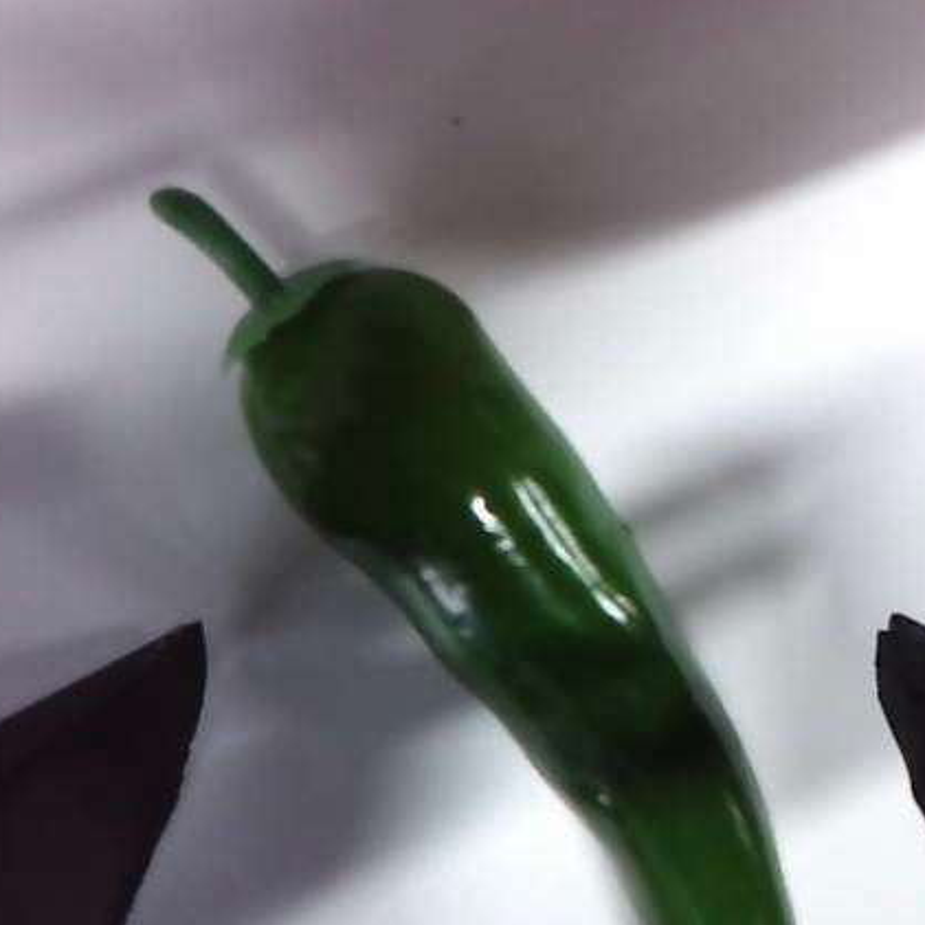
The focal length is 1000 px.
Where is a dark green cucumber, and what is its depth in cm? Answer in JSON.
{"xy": [484, 563], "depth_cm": 11.7}
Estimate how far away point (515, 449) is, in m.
0.12
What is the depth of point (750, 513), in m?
0.16
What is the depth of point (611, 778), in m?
0.12
